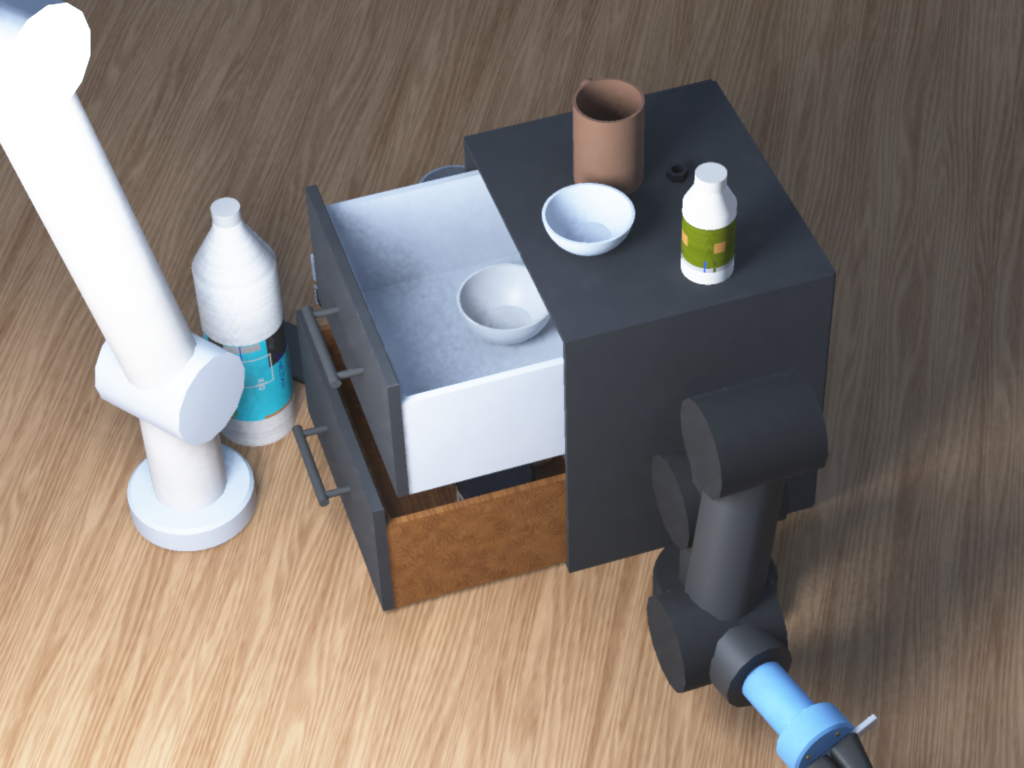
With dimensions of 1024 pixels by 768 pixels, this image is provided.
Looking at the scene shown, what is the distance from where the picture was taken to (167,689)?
239.1 centimetres

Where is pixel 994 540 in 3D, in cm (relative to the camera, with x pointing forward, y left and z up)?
(249.6, -50.5, -16.4)

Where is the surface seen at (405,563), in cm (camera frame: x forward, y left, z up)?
(240.5, 10.7, -18.1)

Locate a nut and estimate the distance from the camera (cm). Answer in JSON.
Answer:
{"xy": [677, 172], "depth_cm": 240.6}

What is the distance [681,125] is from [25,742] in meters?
0.91

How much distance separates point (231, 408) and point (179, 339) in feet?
0.42

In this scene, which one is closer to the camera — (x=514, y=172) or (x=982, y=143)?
(x=514, y=172)

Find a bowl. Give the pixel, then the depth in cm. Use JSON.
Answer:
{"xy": [502, 304], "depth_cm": 250.7}

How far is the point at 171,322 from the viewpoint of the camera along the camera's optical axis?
7.591ft

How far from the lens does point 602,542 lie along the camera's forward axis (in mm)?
2464

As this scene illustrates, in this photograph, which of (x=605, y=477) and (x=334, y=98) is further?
(x=334, y=98)

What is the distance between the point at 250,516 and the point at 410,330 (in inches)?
10.49

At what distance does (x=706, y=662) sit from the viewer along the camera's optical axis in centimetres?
222.5

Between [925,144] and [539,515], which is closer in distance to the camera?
[539,515]

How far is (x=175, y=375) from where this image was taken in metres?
2.36

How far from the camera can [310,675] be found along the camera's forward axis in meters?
2.40

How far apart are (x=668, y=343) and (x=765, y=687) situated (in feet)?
1.12

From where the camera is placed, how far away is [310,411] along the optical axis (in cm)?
262.5

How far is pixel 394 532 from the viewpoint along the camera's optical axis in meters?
2.37
